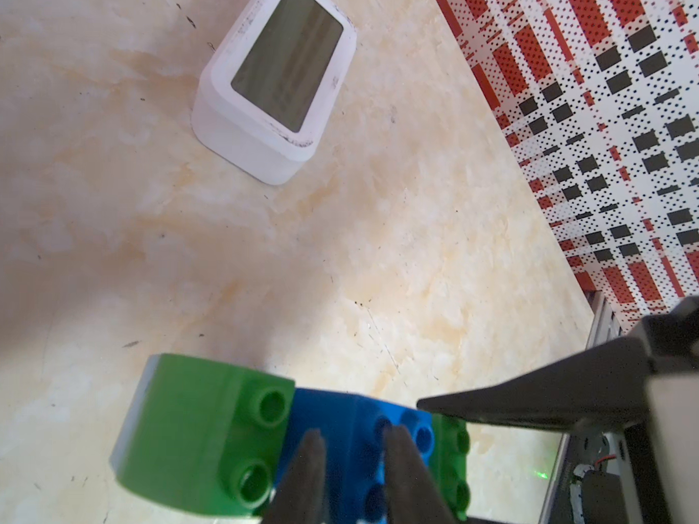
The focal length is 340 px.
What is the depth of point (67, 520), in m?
0.152
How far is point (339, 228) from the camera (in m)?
0.278
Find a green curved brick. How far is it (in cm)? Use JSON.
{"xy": [198, 448], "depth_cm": 8.5}
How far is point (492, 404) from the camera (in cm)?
12.1
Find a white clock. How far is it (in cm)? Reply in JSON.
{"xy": [273, 75], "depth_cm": 21.5}
